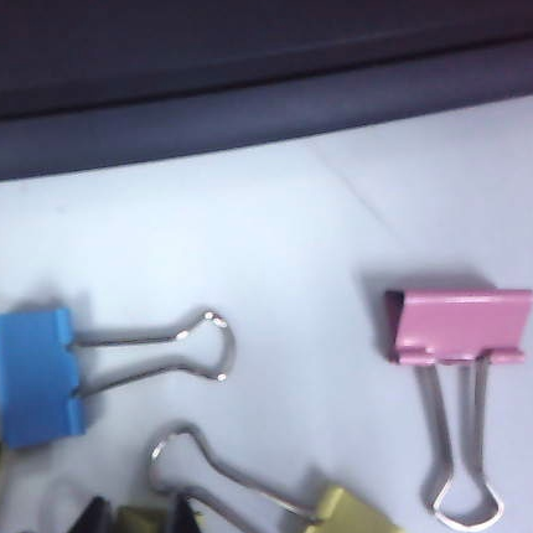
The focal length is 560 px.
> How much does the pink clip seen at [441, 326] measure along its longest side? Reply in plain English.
The span of the pink clip seen at [441, 326] along its longest direction is 2.6 cm.
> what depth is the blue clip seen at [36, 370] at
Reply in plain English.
The range from the camera to the blue clip seen at [36, 370] is 10.9 cm.
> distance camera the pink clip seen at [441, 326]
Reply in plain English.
The depth of the pink clip seen at [441, 326] is 11.3 cm.
